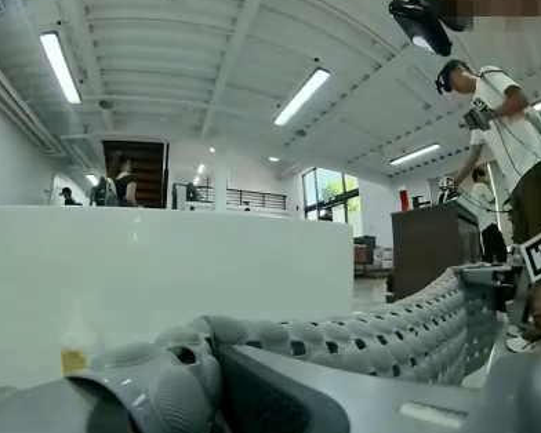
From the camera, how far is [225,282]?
0.557m

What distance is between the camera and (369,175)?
18.092 feet

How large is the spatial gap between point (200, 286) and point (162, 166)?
4.364 m

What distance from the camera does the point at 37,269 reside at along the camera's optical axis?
1.023 ft

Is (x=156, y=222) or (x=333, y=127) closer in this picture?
(x=156, y=222)

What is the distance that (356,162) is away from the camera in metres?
5.220

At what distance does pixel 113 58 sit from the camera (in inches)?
69.89

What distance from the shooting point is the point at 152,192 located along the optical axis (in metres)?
4.056

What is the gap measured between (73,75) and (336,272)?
3.545m

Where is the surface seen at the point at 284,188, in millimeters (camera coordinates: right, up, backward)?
(404, 774, -5830)

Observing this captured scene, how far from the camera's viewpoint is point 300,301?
2.185 ft

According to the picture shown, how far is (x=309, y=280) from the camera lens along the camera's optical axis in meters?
0.701

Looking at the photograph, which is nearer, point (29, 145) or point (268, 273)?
point (268, 273)

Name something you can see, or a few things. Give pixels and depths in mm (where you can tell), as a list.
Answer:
- mat [381, 334]
- white bathtub [160, 277]: 473 mm

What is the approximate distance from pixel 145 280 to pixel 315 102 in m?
3.575

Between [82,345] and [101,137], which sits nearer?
[82,345]

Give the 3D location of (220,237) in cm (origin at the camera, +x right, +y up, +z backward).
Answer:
(-14.1, -6.0, -57.7)

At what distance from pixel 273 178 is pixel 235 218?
526.0 cm
